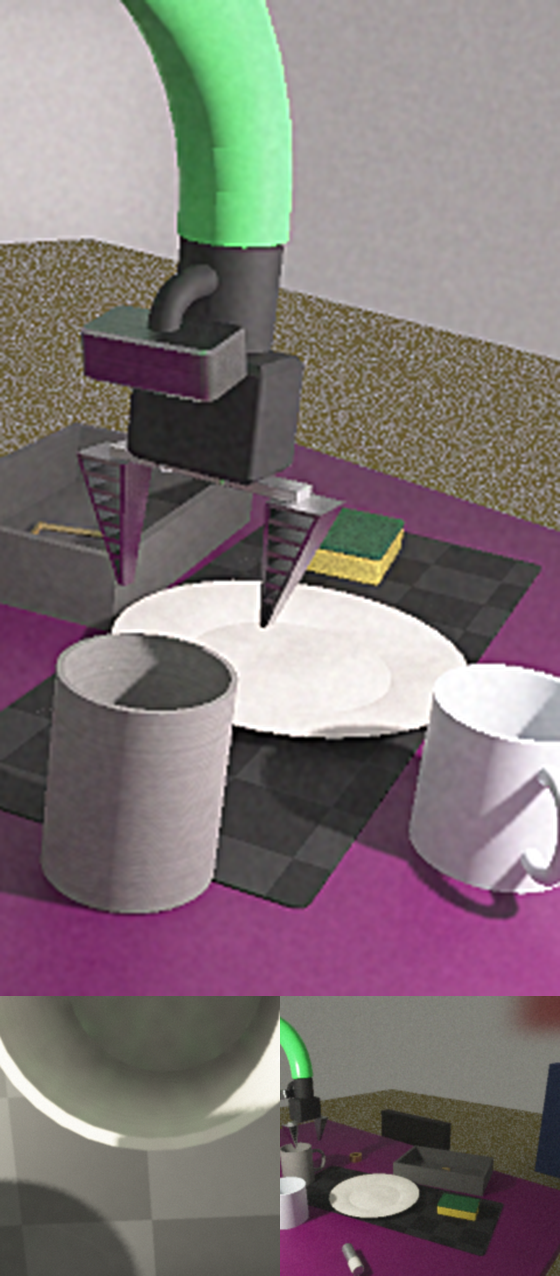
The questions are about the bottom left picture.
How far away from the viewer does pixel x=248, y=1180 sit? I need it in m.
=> 0.248 m.
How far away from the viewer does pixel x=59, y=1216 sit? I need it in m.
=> 0.257 m.
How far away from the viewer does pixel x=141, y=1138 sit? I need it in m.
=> 0.140 m.
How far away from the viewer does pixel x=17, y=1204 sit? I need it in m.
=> 0.257 m.
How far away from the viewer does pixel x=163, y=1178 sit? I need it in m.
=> 0.250 m.
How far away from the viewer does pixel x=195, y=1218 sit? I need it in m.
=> 0.254 m.
